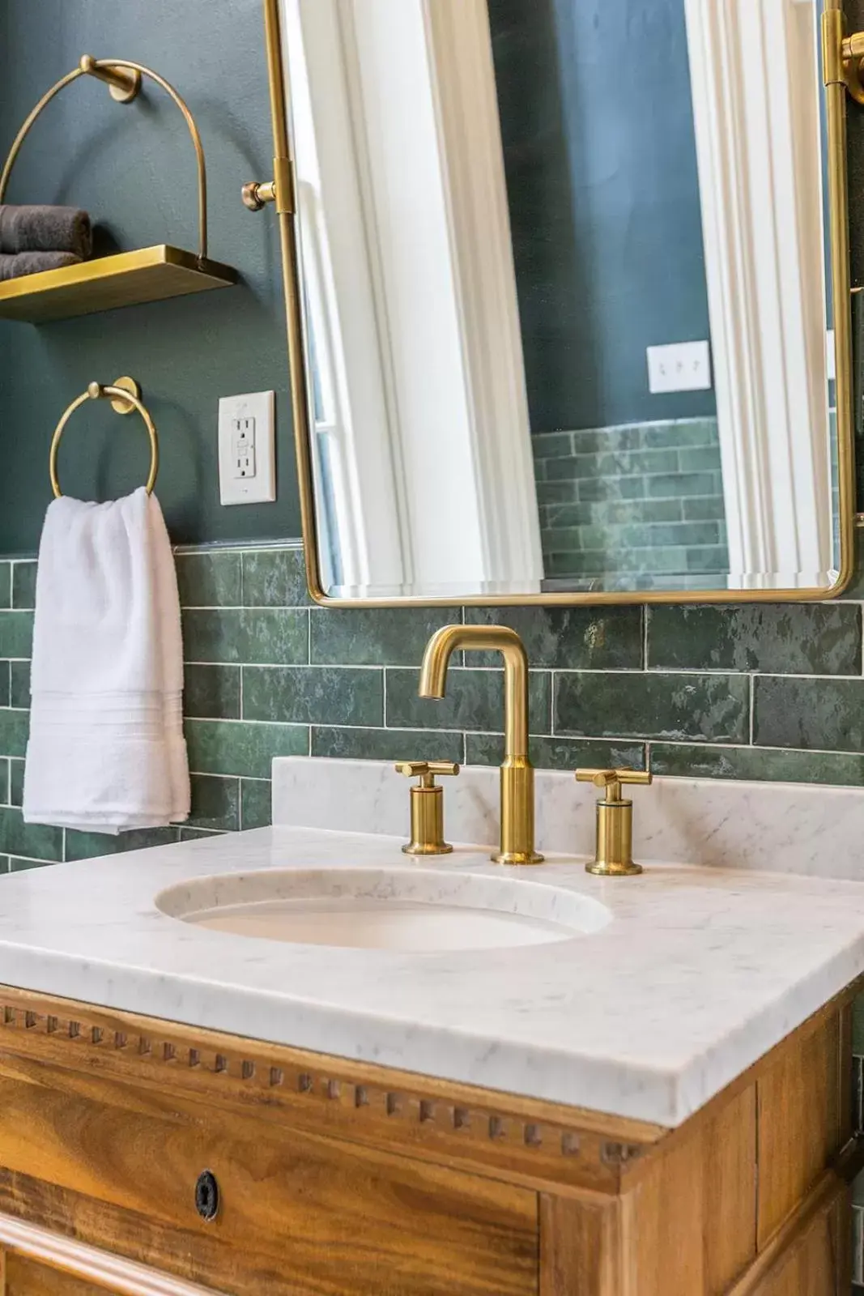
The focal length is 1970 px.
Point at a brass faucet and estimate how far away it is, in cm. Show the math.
Location: (511, 725)
Opposite edges: (469, 626), (534, 862)
Size in the image = √((534 − 469)² + (862 − 626)²) = 245 px
Actual size ≈ 20.8 cm
Depth = focal length × actual size / size in the image = 1970 × 20.8 / 245 = 167.2 cm
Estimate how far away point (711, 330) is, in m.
1.654
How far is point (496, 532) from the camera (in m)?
1.773
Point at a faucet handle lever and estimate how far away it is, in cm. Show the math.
Location: (615, 822)
Opposite edges: (613, 770), (615, 876)
Size in the image = √((615 − 613)² + (876 − 770)²) = 106 px
Actual size ≈ 8.9 cm
Depth = focal length × actual size / size in the image = 1970 × 8.9 / 106 = 165.4 cm
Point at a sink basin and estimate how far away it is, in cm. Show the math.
Location: (385, 907)
Opposite edges: (155, 900), (610, 915)
Size in the image = √((610 − 155)² + (915 − 900)²) = 455 px
Actual size ≈ 37.9 cm
Depth = focal length × actual size / size in the image = 1970 × 37.9 / 455 = 164.1 cm
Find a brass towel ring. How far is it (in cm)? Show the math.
Location: (122, 405)
Opposite edges: (48, 458), (142, 405)
Size in the image = √((142 − 48)² + (458 − 405)²) = 108 px
Actual size ≈ 11.3 cm
Depth = focal length × actual size / size in the image = 1970 × 11.3 / 108 = 206.1 cm
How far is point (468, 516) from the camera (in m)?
1.790
